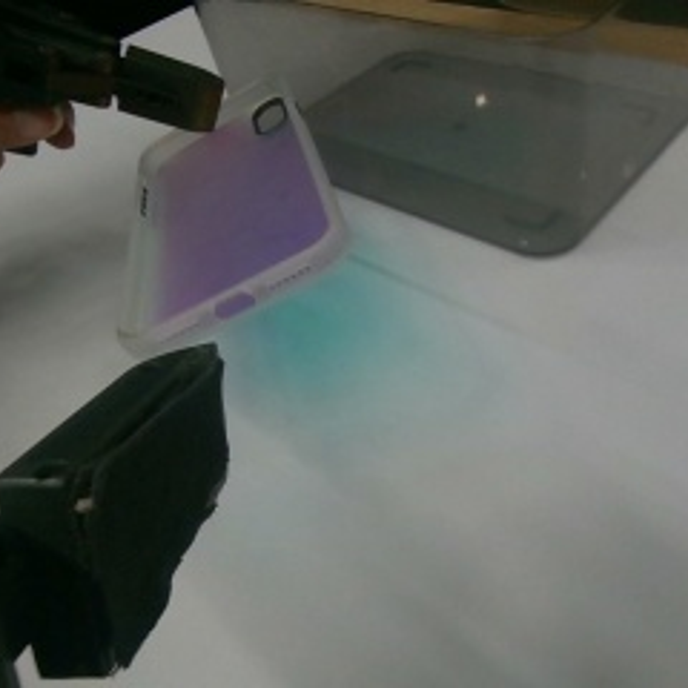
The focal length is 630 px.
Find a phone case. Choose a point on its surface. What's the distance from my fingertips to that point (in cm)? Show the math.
Where the fingertips would meet: pixel (472, 379), depth ~ 11.2 cm
Phone case: pixel (239, 233), depth ~ 20.6 cm
Forward = object depth - fingertip depth = 20.6 - 11.2 = 9.4 cm
Right of the fingertips ~ -7.0 cm
Down from the fingertips ~ -4.3 cm
Straight-line distance = sqrt(forward**2 + right**2 + down**2) = sqrt(9.4**2 + (-7.0)**2 + (-4.3)**2) = 12.5 cm
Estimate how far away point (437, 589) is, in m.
0.186
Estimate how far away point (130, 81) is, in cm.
24.9
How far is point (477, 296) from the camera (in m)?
0.271
